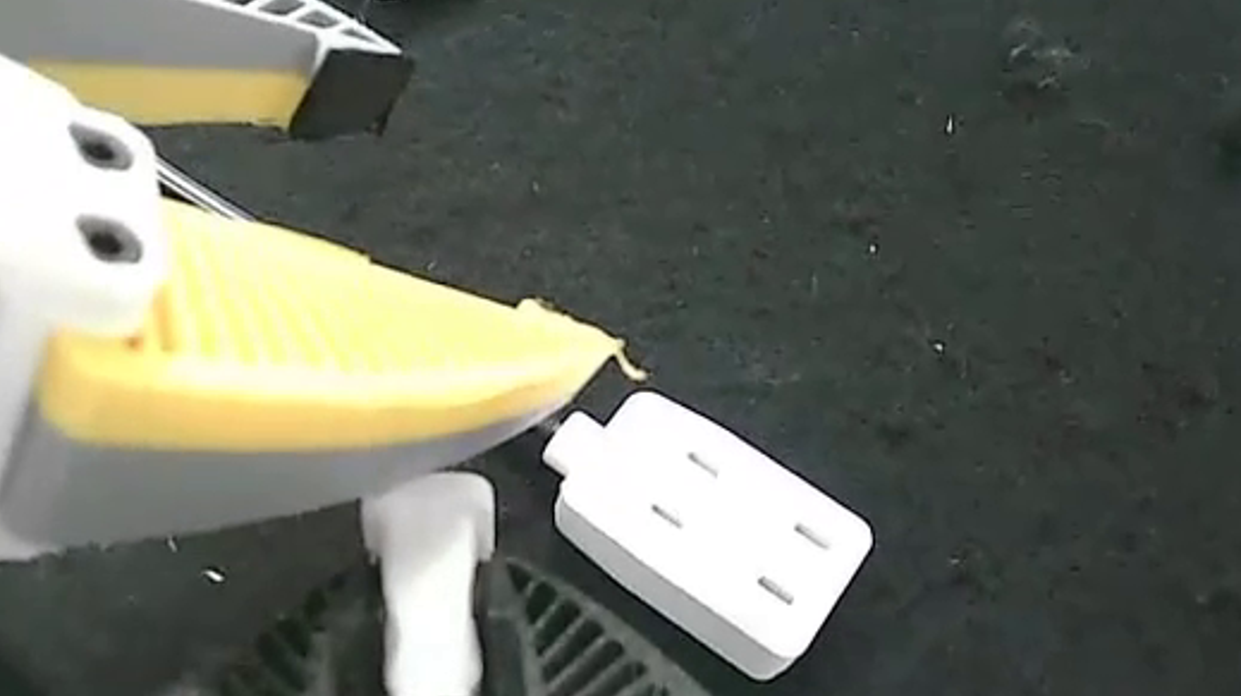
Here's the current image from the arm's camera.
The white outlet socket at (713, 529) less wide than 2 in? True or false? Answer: True
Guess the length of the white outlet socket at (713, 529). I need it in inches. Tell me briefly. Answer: close to 2.2 in
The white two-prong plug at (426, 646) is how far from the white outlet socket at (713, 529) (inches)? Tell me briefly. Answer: Straight line: 3.1 in.
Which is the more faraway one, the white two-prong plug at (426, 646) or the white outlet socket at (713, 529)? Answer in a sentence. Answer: The farther one is the white outlet socket.
